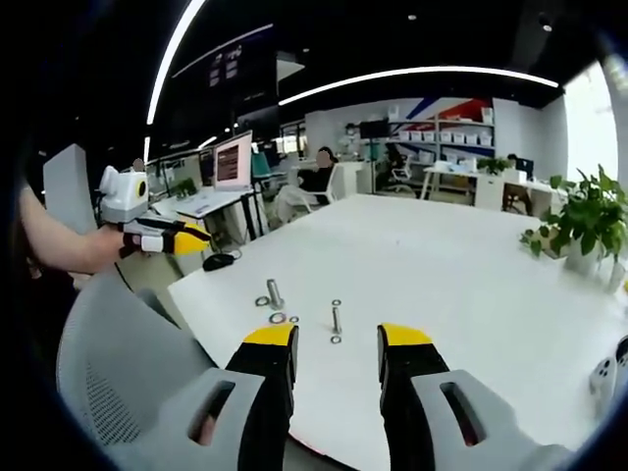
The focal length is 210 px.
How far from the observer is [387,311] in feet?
1.24

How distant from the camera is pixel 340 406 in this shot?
0.21m

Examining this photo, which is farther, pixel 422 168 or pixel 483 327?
pixel 422 168

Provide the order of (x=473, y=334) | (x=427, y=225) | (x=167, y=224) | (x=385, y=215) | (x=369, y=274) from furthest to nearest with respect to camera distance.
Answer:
(x=385, y=215)
(x=427, y=225)
(x=369, y=274)
(x=473, y=334)
(x=167, y=224)

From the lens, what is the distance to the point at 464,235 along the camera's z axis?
0.65 meters

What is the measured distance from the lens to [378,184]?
4428mm

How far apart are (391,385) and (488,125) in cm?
541.5

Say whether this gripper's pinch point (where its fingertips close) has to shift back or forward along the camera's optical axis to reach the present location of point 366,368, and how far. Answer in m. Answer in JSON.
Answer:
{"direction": "forward", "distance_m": 0.137}

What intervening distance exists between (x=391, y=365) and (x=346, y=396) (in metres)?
0.23

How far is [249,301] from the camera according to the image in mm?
437

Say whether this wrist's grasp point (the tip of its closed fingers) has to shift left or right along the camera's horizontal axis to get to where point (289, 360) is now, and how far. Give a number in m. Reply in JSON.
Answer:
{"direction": "left", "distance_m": 0.029}

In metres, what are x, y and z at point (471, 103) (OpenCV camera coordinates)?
(3.384, -3.164, 3.387)

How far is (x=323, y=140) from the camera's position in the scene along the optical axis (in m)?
5.86

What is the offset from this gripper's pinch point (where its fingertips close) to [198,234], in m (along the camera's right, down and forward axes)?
(-0.216, -0.056, 0.147)

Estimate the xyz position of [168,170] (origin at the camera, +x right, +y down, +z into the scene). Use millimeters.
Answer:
(-4027, -1590, 3770)

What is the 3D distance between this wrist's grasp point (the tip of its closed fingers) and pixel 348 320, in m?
0.26

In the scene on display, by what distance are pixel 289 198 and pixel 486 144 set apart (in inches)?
175.72

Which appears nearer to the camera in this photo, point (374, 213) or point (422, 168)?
point (374, 213)

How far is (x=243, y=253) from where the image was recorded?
0.67 metres

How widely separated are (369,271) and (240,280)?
0.35m

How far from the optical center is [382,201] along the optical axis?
45.37 inches

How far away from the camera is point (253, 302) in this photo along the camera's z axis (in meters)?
0.43

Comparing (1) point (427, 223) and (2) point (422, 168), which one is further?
(2) point (422, 168)

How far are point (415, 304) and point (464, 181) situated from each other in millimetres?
4621

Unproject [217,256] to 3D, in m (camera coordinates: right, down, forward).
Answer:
(-0.370, 0.072, 0.600)

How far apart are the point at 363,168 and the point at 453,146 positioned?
94.93 inches

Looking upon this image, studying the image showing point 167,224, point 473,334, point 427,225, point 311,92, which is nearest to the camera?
point 167,224
